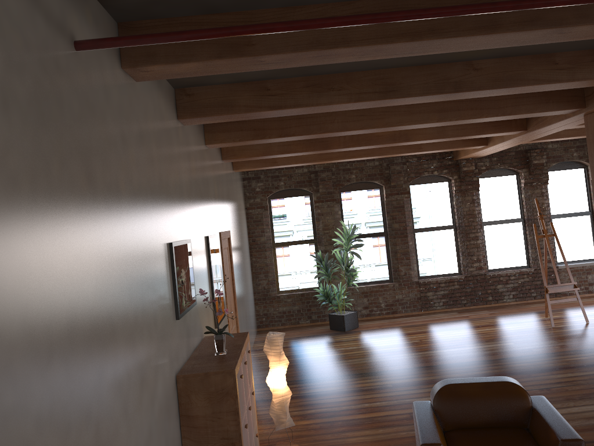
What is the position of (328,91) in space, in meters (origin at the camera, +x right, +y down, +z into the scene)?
(0.27, -0.92, 4.41)

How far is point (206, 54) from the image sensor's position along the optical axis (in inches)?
115

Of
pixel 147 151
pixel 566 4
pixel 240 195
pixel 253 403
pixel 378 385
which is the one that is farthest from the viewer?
pixel 240 195

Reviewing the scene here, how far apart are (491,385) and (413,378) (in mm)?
2681

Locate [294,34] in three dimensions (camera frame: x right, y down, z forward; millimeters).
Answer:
(-12, -941, 2939)

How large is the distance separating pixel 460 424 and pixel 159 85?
349 centimetres

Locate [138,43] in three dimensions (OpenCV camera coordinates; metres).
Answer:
(-0.70, -0.69, 2.28)

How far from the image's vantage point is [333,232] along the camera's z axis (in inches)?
420

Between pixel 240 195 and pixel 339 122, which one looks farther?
pixel 240 195

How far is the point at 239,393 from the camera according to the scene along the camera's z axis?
3.59 m

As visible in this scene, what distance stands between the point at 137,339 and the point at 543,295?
10.0 m

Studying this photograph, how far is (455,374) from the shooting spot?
6588mm

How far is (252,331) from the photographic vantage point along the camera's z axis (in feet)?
30.7

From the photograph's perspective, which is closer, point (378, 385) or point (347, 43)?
point (347, 43)

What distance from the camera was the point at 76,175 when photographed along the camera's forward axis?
2.15m

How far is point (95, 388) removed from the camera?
2.12m

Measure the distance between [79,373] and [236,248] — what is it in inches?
244

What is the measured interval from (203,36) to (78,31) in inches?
22.8

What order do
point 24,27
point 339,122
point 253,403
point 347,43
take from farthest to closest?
point 339,122
point 253,403
point 347,43
point 24,27

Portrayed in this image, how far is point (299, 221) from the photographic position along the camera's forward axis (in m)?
10.8

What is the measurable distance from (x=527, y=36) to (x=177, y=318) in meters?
2.92

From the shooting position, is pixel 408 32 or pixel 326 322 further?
pixel 326 322

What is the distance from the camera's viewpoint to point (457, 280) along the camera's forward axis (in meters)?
10.7
